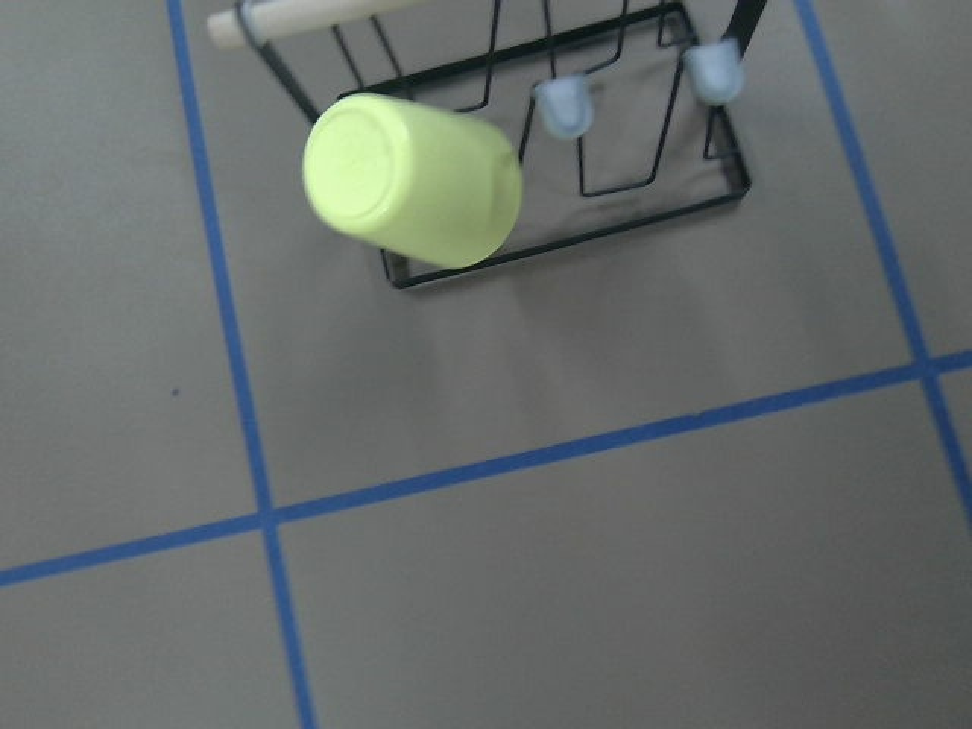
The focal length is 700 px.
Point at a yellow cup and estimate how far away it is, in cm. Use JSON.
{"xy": [419, 181], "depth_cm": 28.5}
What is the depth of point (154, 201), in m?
0.469
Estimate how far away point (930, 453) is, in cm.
40.4
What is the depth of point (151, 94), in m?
0.479
